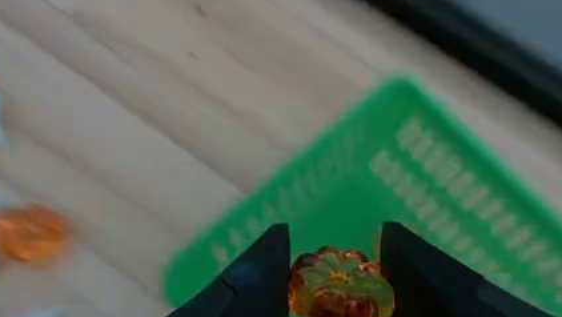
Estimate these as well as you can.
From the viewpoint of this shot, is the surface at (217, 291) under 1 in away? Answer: no
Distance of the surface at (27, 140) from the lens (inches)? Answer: 7.4 in
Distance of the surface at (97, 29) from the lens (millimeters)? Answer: 215 mm
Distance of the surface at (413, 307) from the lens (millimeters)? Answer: 78 mm
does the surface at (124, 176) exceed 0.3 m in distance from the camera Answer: no
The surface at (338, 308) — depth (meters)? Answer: 0.084 m
